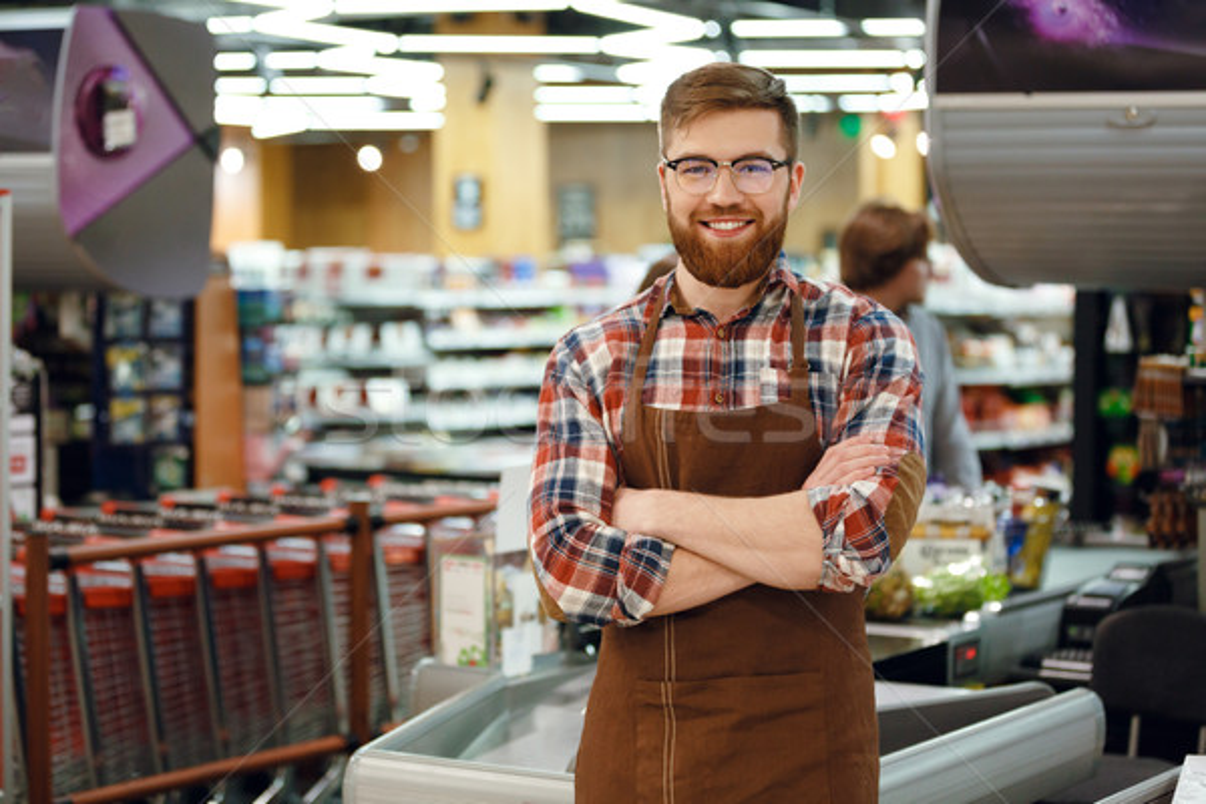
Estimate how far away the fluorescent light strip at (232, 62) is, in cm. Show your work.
Opposite edges: (214, 61), (256, 61)
Actual span ≈ 37.2 cm
Span in the image = 256 − 214 = 42 px
Focal length ≈ 1450 px
Distance from the camera = focal length × actual span ÷ span in the image = 1450 × 37.2 ÷ 42 = 1284.3 cm
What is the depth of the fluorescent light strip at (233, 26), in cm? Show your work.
Opposite edges: (206, 26), (253, 24)
Actual span ≈ 34.9 cm
Span in the image = √((253 − 206)² + (26 − 24)²) = 47 px
Distance from the camera = focal length × actual span ÷ span in the image = 1450 × 34.9 ÷ 47 = 1076.7 cm
